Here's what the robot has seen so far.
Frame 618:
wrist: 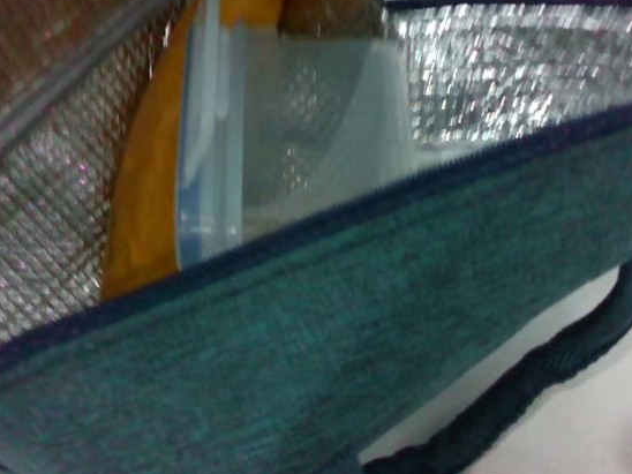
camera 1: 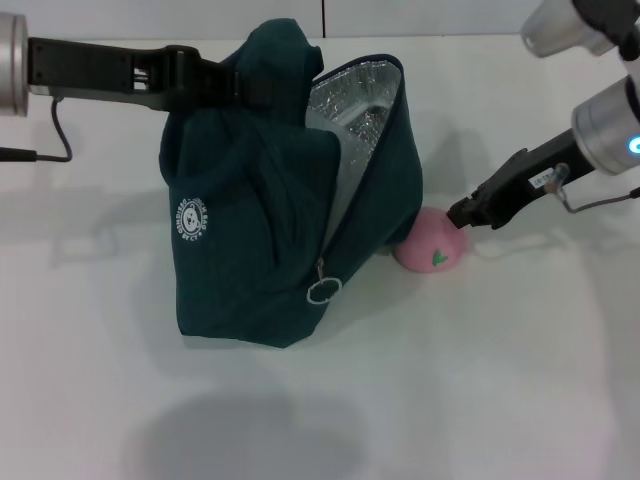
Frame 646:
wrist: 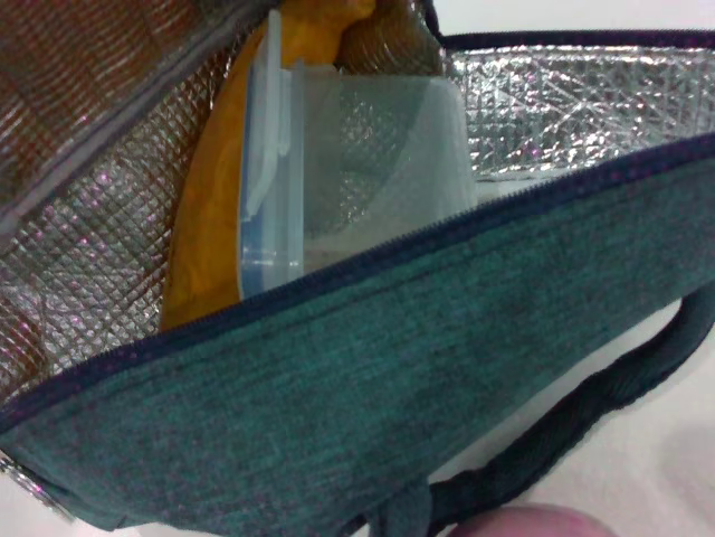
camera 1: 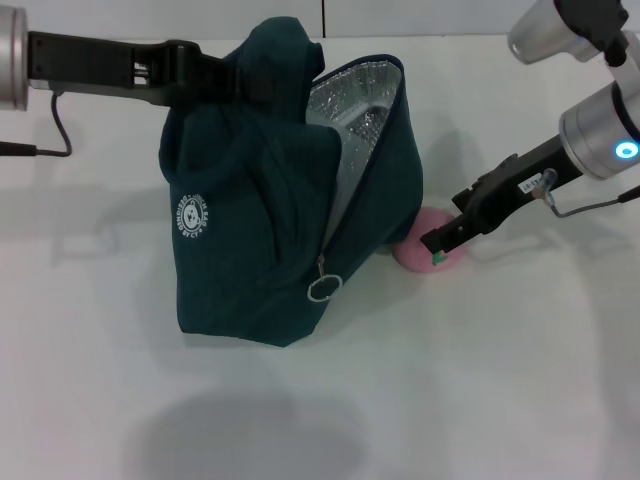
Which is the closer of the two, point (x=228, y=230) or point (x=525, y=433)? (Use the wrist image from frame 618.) Closer: point (x=228, y=230)
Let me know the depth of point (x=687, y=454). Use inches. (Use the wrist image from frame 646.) About 10.3 inches from the camera.
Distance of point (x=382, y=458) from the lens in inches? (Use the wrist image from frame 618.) 10.6 inches, roughly.
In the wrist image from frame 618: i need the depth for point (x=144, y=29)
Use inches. I'd estimate 10.6 inches.
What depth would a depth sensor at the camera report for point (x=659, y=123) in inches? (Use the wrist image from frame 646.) Roughly 8.7 inches from the viewpoint.
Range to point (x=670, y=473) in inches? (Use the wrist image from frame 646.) Roughly 10.3 inches.
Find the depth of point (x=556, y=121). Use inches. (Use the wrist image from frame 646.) I'd say 8.8 inches.
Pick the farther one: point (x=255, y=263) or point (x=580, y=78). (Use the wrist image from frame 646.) point (x=580, y=78)
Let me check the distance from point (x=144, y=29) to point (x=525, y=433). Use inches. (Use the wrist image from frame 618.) I get 8.4 inches.
